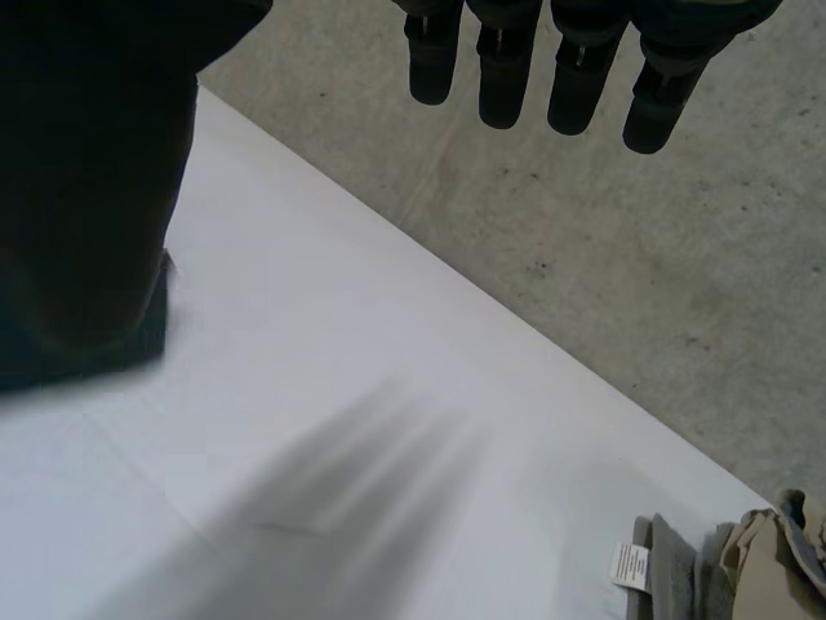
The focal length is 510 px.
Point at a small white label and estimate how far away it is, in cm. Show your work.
Location: (629, 562)
Edges: (611, 562), (649, 570)
Apparent span = sqrt((649 - 611)**2 + (570 - 562)**2) = 39 px
True span ~ 2.9 cm
Distance from the camera = focal length * true span / apparent span = 510 * 2.9 / 39 = 37.9 cm
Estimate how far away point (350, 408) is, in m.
0.364
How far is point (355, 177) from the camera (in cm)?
77.6
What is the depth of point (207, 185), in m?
0.550
